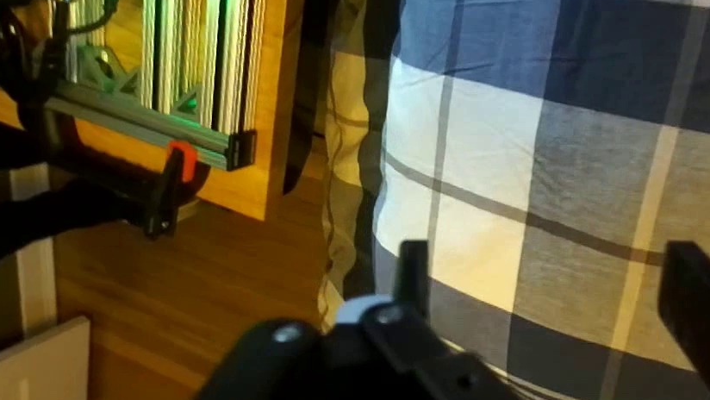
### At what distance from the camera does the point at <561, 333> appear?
396 millimeters

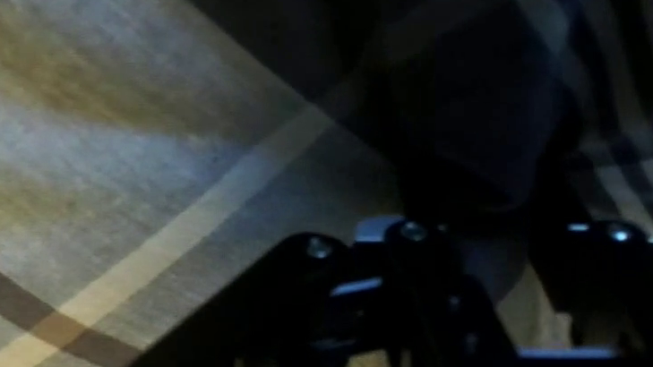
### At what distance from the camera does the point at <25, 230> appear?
165 millimeters

